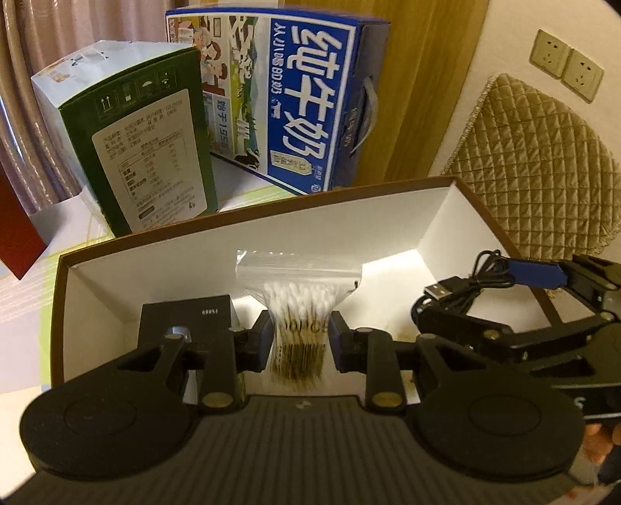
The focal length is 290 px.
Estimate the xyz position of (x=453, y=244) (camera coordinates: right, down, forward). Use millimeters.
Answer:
(153, -2, 267)

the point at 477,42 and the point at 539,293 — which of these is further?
the point at 477,42

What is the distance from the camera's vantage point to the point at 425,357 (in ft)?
0.263

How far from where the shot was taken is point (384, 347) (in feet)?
0.287

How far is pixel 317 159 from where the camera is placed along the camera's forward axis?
0.310 meters

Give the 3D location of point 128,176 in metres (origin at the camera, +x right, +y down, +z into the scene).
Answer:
(-0.148, -0.059, 0.209)

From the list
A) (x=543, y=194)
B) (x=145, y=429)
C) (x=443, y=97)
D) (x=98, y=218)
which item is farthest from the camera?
(x=443, y=97)

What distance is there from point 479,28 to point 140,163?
2.408 ft

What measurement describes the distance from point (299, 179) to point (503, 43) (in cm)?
59.4

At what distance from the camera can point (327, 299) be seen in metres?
0.154

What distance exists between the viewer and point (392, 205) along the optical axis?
0.240m

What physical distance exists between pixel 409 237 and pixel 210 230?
0.208m

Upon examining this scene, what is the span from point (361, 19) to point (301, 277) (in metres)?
0.220

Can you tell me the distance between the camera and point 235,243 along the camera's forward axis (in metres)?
0.208

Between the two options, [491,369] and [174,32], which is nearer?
[491,369]

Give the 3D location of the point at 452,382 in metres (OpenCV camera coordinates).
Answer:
(0.038, 0.035, 0.061)

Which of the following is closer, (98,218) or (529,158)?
(98,218)

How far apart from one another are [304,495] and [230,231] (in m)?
0.178

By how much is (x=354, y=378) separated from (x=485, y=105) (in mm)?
602

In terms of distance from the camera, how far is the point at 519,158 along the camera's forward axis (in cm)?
46.6

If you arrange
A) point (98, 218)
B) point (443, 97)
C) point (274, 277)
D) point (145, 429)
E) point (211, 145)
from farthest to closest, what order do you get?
point (443, 97), point (211, 145), point (98, 218), point (274, 277), point (145, 429)

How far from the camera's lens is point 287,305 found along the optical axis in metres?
0.150

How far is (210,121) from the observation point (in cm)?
36.2
